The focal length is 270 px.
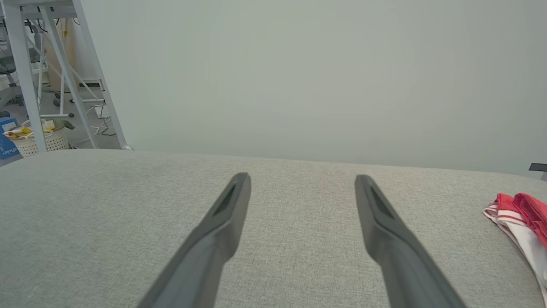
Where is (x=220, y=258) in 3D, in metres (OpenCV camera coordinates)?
(-0.016, 0.031, 0.079)

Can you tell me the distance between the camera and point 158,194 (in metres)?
0.389

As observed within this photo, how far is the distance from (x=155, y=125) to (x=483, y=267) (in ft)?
2.743

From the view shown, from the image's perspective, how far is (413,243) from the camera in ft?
0.228

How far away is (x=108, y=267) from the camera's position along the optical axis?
0.907 ft

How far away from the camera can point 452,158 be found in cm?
60.7

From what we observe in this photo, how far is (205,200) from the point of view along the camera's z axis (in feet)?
1.208

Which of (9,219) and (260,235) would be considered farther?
(9,219)

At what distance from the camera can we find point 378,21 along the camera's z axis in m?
0.526

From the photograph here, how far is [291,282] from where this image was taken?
0.244m

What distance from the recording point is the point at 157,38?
69.1 centimetres

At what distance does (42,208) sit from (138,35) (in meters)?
0.503

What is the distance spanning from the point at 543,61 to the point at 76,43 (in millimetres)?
3571

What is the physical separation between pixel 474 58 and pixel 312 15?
1.133 ft

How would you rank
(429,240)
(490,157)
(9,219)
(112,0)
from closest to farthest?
(429,240), (9,219), (490,157), (112,0)

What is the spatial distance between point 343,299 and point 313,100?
493 millimetres

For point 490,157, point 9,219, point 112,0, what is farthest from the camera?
point 112,0

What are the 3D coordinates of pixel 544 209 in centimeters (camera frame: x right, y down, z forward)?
(27.9, 5.7, 24.2)

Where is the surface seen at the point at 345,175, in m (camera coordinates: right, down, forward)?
(0.118, 0.035, 0.422)

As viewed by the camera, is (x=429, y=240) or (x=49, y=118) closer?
(x=429, y=240)

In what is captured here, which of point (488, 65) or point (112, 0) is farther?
point (112, 0)

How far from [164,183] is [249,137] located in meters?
0.355

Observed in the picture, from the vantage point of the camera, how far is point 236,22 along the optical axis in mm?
613
